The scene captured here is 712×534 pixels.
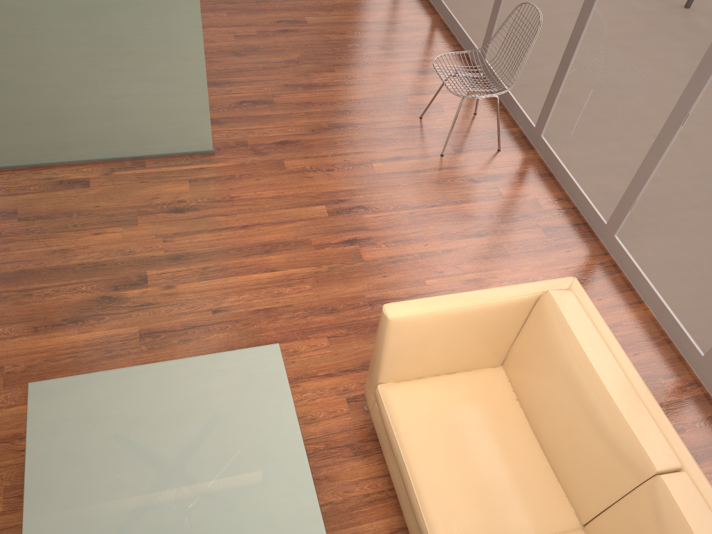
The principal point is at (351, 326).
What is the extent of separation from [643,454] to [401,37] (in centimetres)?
438

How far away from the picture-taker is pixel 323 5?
5.48 metres

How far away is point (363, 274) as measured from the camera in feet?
11.6

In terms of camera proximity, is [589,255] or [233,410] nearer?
[233,410]

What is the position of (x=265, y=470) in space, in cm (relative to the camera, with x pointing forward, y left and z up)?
(214, 30, -50)

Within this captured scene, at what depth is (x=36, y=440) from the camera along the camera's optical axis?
212cm

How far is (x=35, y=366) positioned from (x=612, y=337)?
2.59 metres

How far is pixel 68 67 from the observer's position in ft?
11.0

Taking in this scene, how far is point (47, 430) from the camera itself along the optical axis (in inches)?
84.5

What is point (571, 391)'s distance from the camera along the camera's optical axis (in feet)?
7.50

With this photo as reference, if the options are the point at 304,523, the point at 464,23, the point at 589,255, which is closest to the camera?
the point at 304,523

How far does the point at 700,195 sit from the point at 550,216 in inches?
40.0

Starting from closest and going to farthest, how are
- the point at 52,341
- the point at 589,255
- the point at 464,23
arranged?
the point at 52,341 < the point at 589,255 < the point at 464,23

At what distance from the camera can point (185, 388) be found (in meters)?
2.31

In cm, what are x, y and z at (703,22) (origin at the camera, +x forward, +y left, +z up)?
(295, -169, 146)

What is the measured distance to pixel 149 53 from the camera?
3.43 metres

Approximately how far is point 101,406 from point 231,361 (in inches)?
19.5

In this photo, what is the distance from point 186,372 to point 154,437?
0.94 feet

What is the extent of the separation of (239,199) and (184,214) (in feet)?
1.16

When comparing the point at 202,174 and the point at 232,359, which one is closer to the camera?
the point at 232,359

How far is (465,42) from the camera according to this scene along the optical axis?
5.19m

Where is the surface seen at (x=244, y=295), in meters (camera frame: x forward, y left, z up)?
(3.34, 0.58, 0.17)
